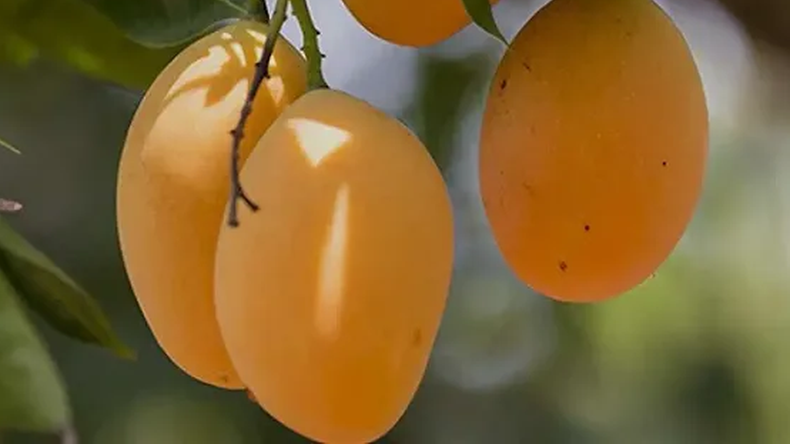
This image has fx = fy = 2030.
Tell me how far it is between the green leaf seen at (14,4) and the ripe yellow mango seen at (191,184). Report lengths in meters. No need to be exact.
0.16 m
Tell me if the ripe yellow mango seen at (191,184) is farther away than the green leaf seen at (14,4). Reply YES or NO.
NO
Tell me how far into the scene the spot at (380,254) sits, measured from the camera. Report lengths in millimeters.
328 mm
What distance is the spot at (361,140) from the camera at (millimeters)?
336 mm
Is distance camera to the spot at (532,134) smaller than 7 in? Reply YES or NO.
NO
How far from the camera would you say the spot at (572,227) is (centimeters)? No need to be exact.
35 cm
